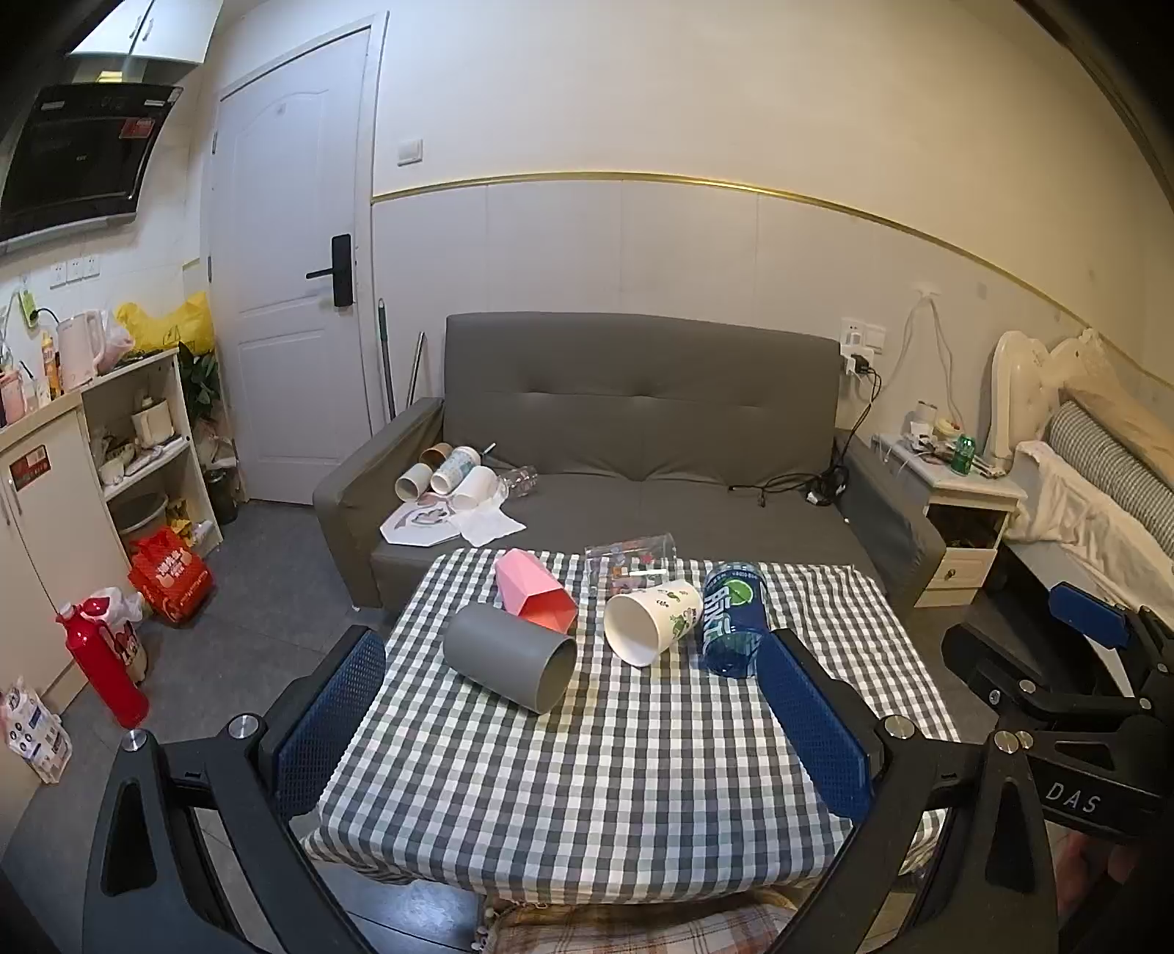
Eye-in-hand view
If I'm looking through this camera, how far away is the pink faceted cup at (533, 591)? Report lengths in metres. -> 0.421 metres
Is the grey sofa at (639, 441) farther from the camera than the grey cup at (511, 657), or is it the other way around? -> the grey sofa
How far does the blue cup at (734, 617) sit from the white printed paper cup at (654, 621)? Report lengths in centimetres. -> 7.7 centimetres
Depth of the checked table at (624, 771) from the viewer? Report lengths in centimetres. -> 31.1 centimetres
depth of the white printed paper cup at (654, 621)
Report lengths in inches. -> 15.1 inches
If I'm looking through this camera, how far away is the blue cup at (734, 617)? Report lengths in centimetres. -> 38.4 centimetres
